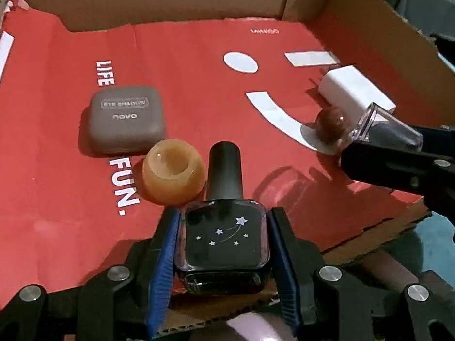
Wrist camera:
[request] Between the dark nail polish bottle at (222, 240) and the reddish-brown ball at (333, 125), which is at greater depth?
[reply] The reddish-brown ball.
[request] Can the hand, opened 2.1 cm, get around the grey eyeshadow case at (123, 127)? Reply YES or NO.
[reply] NO.
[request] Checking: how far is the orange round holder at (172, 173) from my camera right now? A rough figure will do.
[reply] Approx. 16 cm.
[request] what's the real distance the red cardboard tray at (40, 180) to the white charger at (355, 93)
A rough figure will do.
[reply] Approx. 23 cm.
